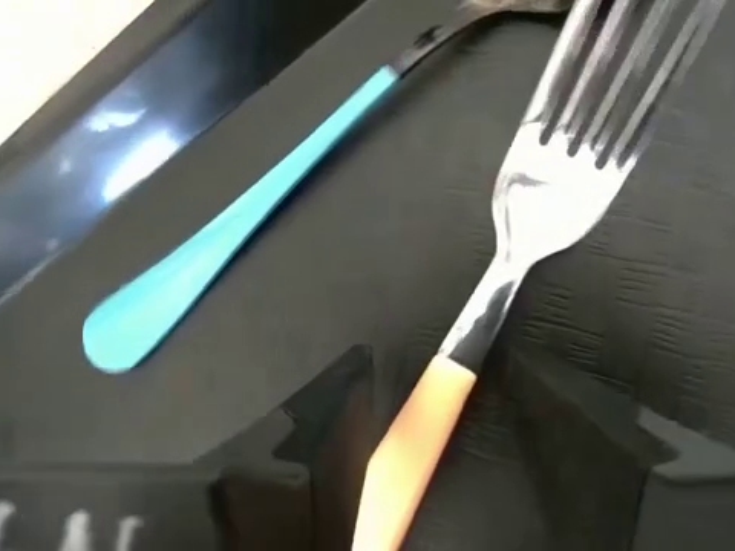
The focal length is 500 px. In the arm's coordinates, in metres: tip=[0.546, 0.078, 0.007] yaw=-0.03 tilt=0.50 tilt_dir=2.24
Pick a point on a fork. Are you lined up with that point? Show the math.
Fork: at (521, 262)
Going straight down, the gripper lands at: (438, 361)
Gap right in the image ≈ 0.017 m
Gap up in the image ≈ 0.021 m
Image right, in the arm's axes = (cos(yaw), sin(yaw)) = (cos(-0.03), sin(-0.03)) = (1.000, -0.030)
Image up, in the arm's axes = (-sin(yaw), cos(yaw)) = (0.030, 1.000)
Move = gap right × image right + gap up × image up = 0.017 × (1.000, -0.030) + 0.021 × (0.030, 1.000) = (0.018, 0.020) m
New position = tip + move = (0.546, 0.078) + (0.018, 0.020) = (0.564, 0.098) m
Distance to move = √(0.018² + 0.020²) = 0.027 m
Lined up (within 0.02 m)? 0.027 ≥ 0.02, so no
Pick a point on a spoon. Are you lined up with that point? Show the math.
Spoon: at (244, 222)
Going straight down, the gripper lands at: (438, 361)
Gap right in the image ≈ -0.050 m
Gap up in the image ≈ 0.032 m
Image right, in the arm's axes = (cos(yaw), sin(yaw)) = (cos(-0.03), sin(-0.03)) = (1.000, -0.030)
Image up, in the arm's axes = (-sin(yaw), cos(yaw)) = (0.030, 1.000)
Move = gap right × image right + gap up × image up = -0.050 × (1.000, -0.030) + 0.032 × (0.030, 1.000) = (-0.049, 0.034) m
New position = tip + move = (0.546, 0.078) + (-0.049, 0.034) = (0.497, 0.112) m
Distance to move = √((-0.049)² + 0.034²) = 0.060 m
Lined up (within 0.02 m)? 0.060 ≥ 0.02, so no
